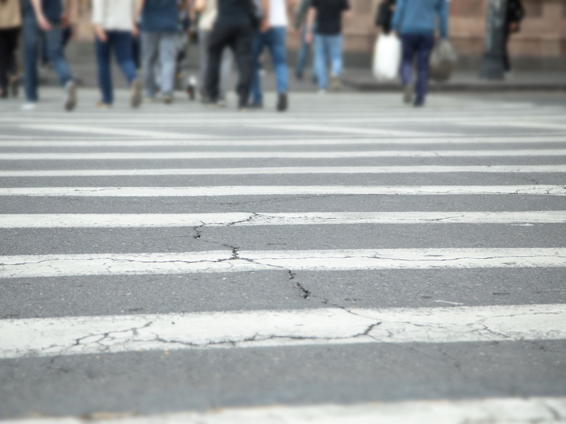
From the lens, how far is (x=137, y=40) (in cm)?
1625

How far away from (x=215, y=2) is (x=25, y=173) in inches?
235

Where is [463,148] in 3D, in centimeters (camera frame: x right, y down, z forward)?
(179, -63, 893)

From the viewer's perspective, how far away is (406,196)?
21.5 feet

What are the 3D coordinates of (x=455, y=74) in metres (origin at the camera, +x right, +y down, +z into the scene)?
(4.13, -3.29, 21.49)

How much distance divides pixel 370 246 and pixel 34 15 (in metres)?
8.19

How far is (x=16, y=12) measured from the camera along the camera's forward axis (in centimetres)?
1301

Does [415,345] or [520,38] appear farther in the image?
[520,38]

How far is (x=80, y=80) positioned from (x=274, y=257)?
1330 cm

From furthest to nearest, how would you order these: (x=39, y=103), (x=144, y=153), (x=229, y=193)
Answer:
(x=39, y=103), (x=144, y=153), (x=229, y=193)

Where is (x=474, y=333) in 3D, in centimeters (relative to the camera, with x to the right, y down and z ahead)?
(81, 52, 383)

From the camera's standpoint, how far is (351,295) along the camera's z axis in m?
4.29

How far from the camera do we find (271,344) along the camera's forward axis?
3.64m

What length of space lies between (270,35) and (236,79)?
253 inches

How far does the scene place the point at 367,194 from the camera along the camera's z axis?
662 cm

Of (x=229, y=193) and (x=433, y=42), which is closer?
(x=229, y=193)

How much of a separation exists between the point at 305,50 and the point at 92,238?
14.8 meters

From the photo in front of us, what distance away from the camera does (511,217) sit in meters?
5.98

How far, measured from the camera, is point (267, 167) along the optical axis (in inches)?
303

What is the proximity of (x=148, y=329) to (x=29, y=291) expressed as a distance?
0.81 meters

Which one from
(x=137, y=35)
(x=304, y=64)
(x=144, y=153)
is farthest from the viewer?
(x=304, y=64)

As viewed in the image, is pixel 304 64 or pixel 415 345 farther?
pixel 304 64

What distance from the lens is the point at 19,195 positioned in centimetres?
641
